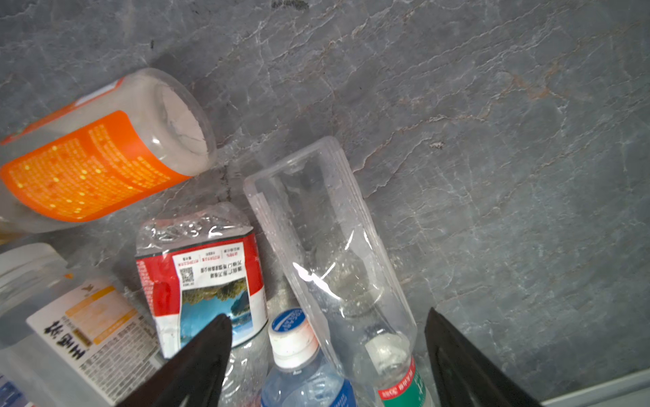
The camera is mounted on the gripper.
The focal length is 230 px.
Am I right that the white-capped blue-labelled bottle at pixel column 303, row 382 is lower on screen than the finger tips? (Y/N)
Y.
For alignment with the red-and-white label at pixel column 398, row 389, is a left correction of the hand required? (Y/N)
N.
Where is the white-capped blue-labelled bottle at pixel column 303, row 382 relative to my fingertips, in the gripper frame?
Move the gripper 15 millimetres left, 78 millimetres down and 19 millimetres forward.
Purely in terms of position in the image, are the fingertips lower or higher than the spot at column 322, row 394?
The fingertips are higher in the image.
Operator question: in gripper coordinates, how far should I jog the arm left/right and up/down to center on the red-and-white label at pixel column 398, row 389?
The alignment correction needed for the red-and-white label at pixel column 398, row 389 in the gripper's own frame is 46 millimetres right and 82 millimetres down.
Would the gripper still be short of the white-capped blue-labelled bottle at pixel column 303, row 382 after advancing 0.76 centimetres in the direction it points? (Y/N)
Y.
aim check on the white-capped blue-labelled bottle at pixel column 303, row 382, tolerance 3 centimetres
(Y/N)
N.
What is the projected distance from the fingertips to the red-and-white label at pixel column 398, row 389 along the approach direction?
17 millimetres in the pointing direction.
